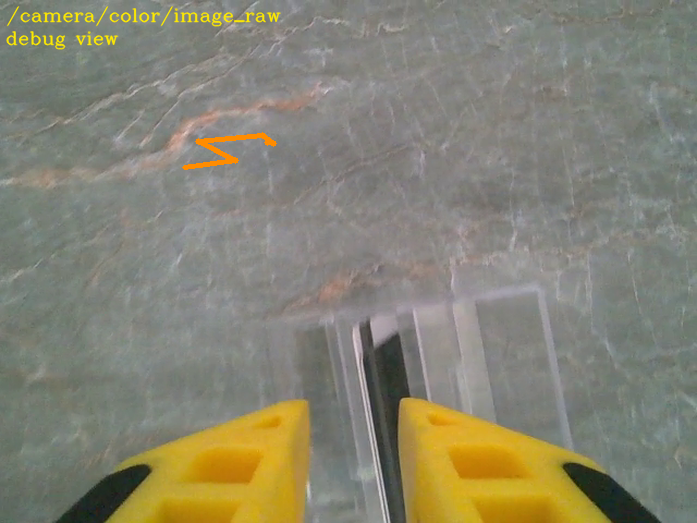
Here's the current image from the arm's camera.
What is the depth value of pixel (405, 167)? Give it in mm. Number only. 221
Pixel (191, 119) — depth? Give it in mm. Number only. 222
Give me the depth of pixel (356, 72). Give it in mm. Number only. 223
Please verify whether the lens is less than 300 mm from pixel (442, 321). yes
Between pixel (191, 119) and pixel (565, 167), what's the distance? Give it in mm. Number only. 198
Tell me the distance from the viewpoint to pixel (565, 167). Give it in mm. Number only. 221
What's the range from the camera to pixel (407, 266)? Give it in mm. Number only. 218
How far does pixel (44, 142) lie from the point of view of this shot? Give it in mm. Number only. 222
